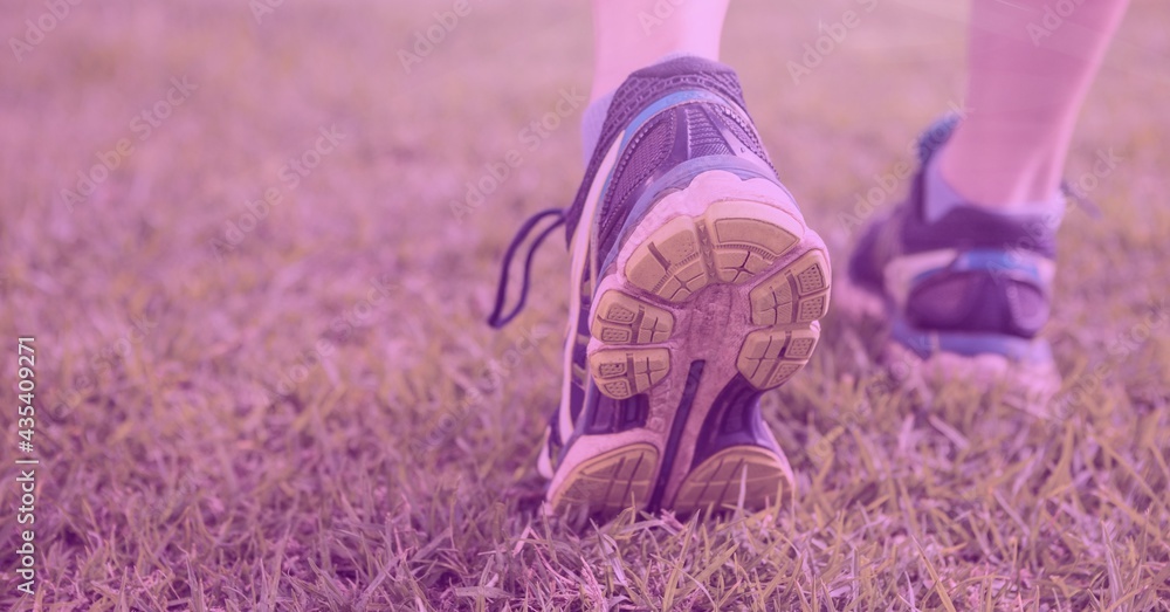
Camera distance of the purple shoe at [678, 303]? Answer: 49.3 cm
